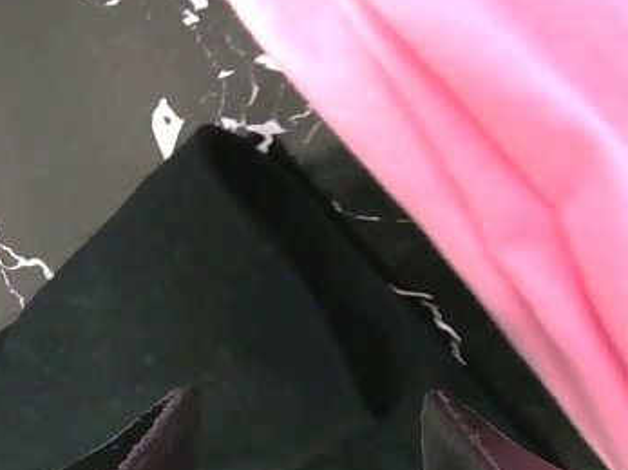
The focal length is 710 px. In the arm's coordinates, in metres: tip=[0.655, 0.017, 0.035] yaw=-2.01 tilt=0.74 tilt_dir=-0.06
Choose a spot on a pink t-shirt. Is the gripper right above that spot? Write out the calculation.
Pink t-shirt: at (491, 75)
Where the gripper would land: (335, 384)
Error right in the image ≈ 0.035 m
Error up in the image ≈ 0.064 m
Image right, in the arm's axes = (cos(yaw), sin(yaw)) = (cos(-2.01), sin(-2.01)) = (-0.425, -0.905)
Image up, in the arm's axes = (-sin(yaw), cos(yaw)) = (0.905, -0.425)
Move = error right · image right + error up · image up = 0.035 · (-0.425, -0.905) + 0.064 · (0.905, -0.425) = (0.043, -0.059) m
New position = tip + move = (0.655, 0.017) + (0.043, -0.059) = (0.698, -0.042) m
Distance to move = √(0.043² + (-0.059)²) = 0.073 m
Lined up (within 0.02 m)? 0.073 ≥ 0.02, so no
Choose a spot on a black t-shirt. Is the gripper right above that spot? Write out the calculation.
Black t-shirt: at (147, 346)
Where the gripper would land: (335, 384)
Error right in the image ≈ -0.047 m
Error up in the image ≈ 0.007 m
Image right, in the arm's axes = (cos(yaw), sin(yaw)) = (cos(-2.01), sin(-2.01)) = (-0.425, -0.905)
Image up, in the arm's axes = (-sin(yaw), cos(yaw)) = (0.905, -0.425)
Move = error right · image right + error up · image up = -0.047 · (-0.425, -0.905) + 0.007 · (0.905, -0.425) = (0.026, 0.040) m
New position = tip + move = (0.655, 0.017) + (0.026, 0.040) = (0.681, 0.057) m
Distance to move = √(0.026² + 0.040²) = 0.048 m
Lined up (within 0.02 m)? 0.048 ≥ 0.02, so no
